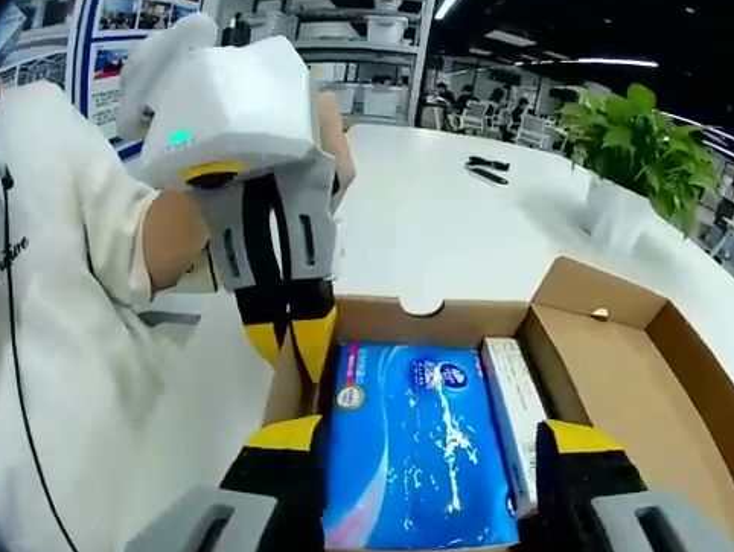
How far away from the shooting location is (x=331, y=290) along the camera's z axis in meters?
0.18

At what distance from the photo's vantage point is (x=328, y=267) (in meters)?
0.17

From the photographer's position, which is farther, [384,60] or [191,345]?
[384,60]

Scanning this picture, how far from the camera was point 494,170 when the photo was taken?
2.844 feet

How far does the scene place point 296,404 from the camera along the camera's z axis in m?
0.18

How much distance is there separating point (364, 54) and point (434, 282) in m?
2.43

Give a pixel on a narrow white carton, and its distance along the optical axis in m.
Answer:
[518, 410], 0.156 m

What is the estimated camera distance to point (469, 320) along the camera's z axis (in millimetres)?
205

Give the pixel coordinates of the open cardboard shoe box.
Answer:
[701,380]

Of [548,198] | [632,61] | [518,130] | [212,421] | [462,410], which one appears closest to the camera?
[462,410]

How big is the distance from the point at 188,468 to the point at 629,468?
0.857 feet

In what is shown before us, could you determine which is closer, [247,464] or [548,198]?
[247,464]

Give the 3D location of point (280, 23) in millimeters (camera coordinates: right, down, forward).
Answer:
(-819, -2051, 1984)

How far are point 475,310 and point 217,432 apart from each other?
0.713 ft

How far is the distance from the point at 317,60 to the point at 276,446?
9.832 feet

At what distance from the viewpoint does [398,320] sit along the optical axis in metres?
0.21

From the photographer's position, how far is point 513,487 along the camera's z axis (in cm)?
12.7

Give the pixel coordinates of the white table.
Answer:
(427, 235)

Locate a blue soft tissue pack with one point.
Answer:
(419,449)

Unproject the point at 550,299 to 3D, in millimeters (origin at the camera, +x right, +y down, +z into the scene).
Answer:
(128, 17, 199)

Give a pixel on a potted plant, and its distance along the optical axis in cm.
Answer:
[640, 136], 36.7 cm

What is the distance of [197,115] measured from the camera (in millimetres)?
89
